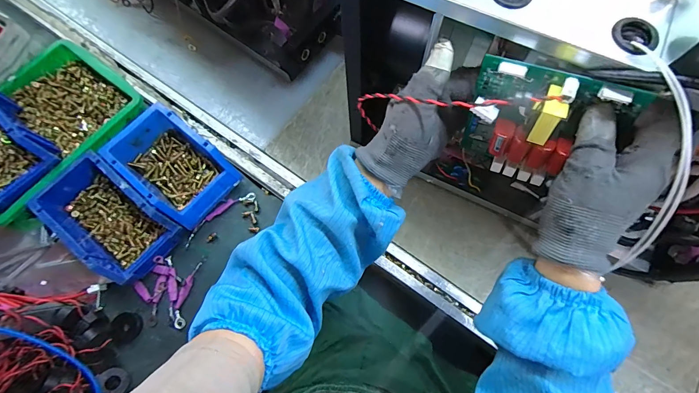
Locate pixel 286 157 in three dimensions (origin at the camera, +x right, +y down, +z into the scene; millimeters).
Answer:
(-103, -64, 571)

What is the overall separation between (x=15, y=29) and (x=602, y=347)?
807 mm

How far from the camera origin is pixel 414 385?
0.492 m

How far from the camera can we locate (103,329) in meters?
0.456

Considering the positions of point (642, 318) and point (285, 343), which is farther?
point (642, 318)

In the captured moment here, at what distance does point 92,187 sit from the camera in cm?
50.7

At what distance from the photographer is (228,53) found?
625 mm

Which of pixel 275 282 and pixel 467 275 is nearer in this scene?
pixel 275 282

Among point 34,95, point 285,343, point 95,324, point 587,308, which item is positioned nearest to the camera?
point 587,308

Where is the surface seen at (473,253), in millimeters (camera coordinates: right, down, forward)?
(187, 86, 512)

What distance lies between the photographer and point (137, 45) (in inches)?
26.08

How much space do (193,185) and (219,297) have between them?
0.254m

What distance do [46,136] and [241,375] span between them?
0.487 m

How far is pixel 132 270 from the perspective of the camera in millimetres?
464

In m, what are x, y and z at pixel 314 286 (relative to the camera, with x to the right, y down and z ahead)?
(-0.032, 0.085, 0.326)

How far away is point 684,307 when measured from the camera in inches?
18.85

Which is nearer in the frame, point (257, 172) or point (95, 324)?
point (95, 324)

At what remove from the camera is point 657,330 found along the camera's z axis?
47.1cm

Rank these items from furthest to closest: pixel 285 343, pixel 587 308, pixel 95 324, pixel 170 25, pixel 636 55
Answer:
1. pixel 170 25
2. pixel 95 324
3. pixel 285 343
4. pixel 587 308
5. pixel 636 55

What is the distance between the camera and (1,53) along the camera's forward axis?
1.702 feet

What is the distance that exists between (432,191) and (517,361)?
0.291 meters

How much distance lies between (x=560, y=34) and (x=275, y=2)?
48.2 cm

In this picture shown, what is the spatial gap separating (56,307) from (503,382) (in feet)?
1.734
